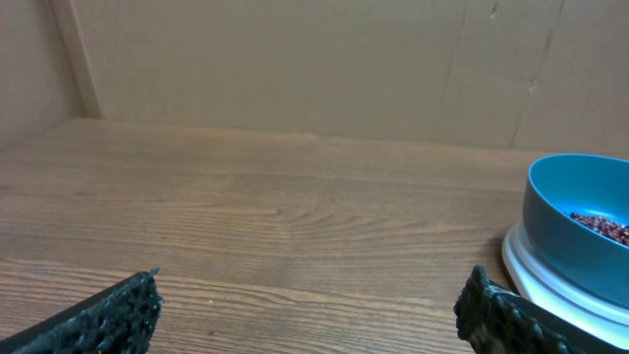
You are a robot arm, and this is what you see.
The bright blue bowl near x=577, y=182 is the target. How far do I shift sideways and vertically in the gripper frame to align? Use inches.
It's 11.0 inches to the right and 3.2 inches down in the gripper's frame.
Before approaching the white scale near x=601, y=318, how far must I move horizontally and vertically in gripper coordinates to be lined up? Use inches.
To center the white scale near x=601, y=318 on the tool axis, the gripper moves 9.0 inches to the right and 5.5 inches down.
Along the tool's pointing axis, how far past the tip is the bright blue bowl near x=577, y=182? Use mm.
230 millimetres ahead.
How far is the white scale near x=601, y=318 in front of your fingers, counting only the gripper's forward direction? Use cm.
The white scale near x=601, y=318 is 10.7 centimetres ahead.
